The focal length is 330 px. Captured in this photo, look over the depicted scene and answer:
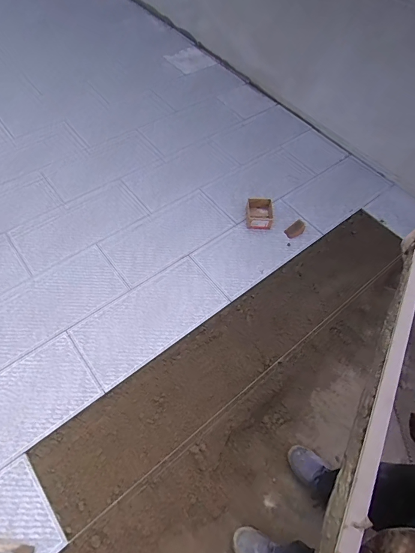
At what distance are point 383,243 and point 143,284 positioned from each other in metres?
1.201

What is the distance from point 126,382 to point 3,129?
1.639 m

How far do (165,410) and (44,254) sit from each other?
2.859 ft

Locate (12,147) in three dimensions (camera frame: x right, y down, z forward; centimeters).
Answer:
(-107.0, -70.8, 182.8)

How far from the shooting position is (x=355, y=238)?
65.80 inches

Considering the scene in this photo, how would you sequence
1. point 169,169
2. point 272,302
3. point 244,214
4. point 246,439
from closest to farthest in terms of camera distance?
point 246,439 → point 272,302 → point 244,214 → point 169,169

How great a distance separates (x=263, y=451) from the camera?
1228 mm

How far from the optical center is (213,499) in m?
1.127

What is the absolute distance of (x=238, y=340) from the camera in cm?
134.1

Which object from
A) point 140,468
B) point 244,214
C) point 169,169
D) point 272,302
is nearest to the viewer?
point 140,468

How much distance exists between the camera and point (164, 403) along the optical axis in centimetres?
120.7

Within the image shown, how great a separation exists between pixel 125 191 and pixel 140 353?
0.884m

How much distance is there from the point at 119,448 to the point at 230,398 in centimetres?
41.6

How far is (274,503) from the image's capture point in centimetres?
116.6

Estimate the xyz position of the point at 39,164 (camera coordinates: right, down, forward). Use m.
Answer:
(-0.887, -0.590, 1.759)

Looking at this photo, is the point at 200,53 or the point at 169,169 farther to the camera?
the point at 200,53

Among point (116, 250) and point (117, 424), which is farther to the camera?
point (116, 250)

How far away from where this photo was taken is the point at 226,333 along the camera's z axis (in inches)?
53.26

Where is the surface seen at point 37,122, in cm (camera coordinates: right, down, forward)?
(-98.9, -89.8, 194.1)

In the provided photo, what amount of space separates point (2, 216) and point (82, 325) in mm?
740

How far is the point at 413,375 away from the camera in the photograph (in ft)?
4.897

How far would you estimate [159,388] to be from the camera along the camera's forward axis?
4.045 feet
